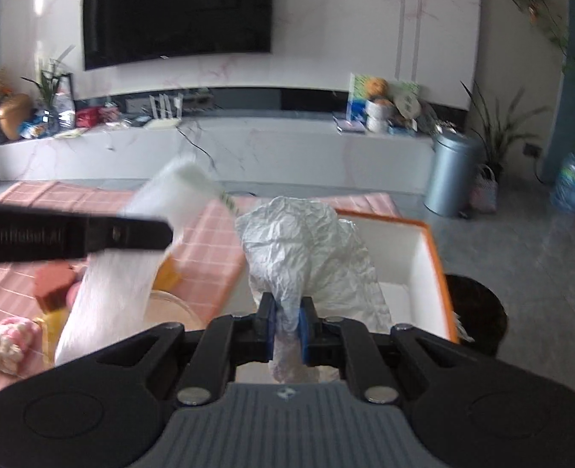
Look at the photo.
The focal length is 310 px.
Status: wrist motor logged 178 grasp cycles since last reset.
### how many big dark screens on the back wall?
Just one

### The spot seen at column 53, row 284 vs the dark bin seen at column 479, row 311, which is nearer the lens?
the spot seen at column 53, row 284

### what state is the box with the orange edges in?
It's open at the top.

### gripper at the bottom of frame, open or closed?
Mostly closed, on white material

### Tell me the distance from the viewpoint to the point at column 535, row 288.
102.6 cm

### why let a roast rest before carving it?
Resting helps the meat hold onto its juices when it's cut.

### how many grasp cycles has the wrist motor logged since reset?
It has logged 178 grasp cycles.

